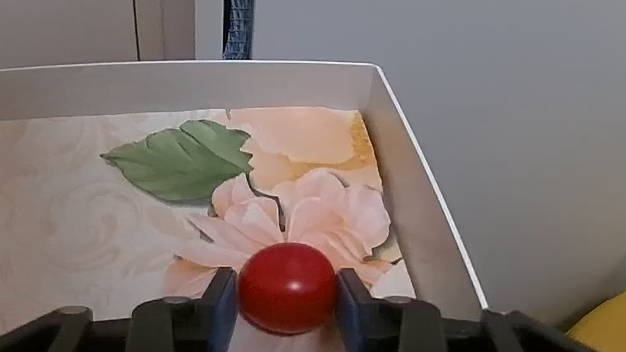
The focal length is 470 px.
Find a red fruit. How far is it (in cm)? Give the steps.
Position in the image: (288, 282)
Edge pixels: (286, 243), (286, 334)
Size in the image = 334 - 243 = 91 px
Physical size ≈ 3.0 cm
Depth = focal length × physical size / size in the image = 470 × 3.0 / 91 = 15.5 cm
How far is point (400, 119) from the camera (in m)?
0.195
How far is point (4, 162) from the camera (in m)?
0.206
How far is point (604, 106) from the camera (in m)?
0.370
